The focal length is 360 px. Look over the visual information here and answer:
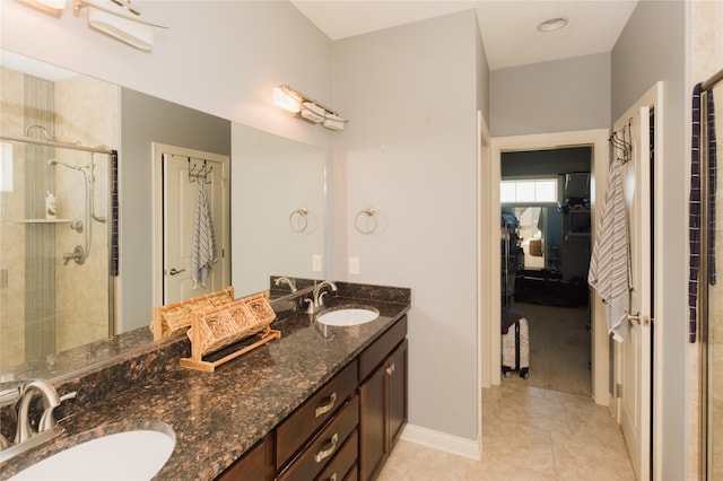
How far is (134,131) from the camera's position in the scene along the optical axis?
50.4 inches

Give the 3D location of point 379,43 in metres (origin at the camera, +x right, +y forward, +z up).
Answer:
(0.12, 2.38, 1.32)

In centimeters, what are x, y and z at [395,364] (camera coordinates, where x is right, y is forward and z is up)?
(21, 212, -74)

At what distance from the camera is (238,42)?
1.69 metres

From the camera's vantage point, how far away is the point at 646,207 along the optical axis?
181 centimetres

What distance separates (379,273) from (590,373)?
8.00 feet

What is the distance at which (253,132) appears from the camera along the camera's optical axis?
1.83 meters

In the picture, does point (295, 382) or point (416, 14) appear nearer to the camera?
point (295, 382)

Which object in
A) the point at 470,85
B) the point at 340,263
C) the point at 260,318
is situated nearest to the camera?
the point at 260,318

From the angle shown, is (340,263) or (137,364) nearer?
(137,364)

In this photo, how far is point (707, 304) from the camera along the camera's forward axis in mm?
1448

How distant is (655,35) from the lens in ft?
5.87

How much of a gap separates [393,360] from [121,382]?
4.45 feet

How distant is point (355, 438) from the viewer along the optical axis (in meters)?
1.63

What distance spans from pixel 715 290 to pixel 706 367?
32 centimetres

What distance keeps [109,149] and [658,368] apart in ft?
8.46

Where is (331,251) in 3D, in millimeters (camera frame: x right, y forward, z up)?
(-213, 2529, -76)

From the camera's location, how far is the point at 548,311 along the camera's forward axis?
5.62 metres

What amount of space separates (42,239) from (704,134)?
7.84 feet

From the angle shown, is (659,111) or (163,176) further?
(659,111)

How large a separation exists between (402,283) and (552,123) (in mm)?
1834

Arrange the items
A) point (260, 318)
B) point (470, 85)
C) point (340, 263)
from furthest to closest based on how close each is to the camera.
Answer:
point (340, 263)
point (470, 85)
point (260, 318)

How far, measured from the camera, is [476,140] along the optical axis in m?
2.13
